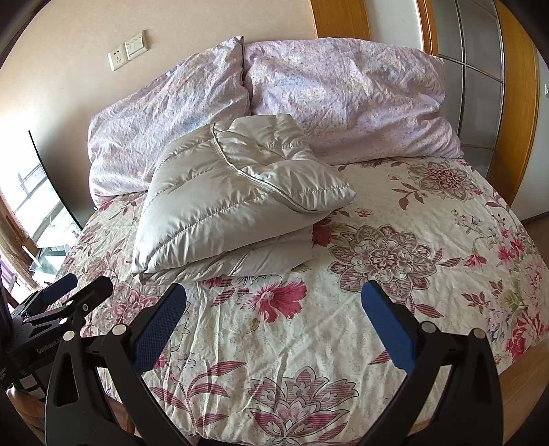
Q: dist point (438, 303) to point (289, 263)?
Options: 0.198 m | 0.111 m
A: 0.198 m
Q: Point (144, 83) — depth?
Options: 0.264 m | 0.486 m | 0.143 m
A: 0.486 m
Q: depth of point (304, 327)
Options: 0.122 m | 0.209 m | 0.071 m
A: 0.209 m
Q: Can you tell how far point (392, 336) is from the camera?
Options: 0.379 m | 0.124 m | 0.217 m | 0.071 m
A: 0.071 m
Q: Give me the depth of point (438, 303).
Options: 0.042 m | 0.184 m | 0.385 m | 0.088 m
A: 0.184 m
Q: For point (289, 263) and point (381, 128), which is farther from the camera?
Options: point (381, 128) | point (289, 263)
A: point (381, 128)
Q: I'm checking: point (303, 73) further than 0.2 m from the camera?
Options: No | Yes
A: Yes
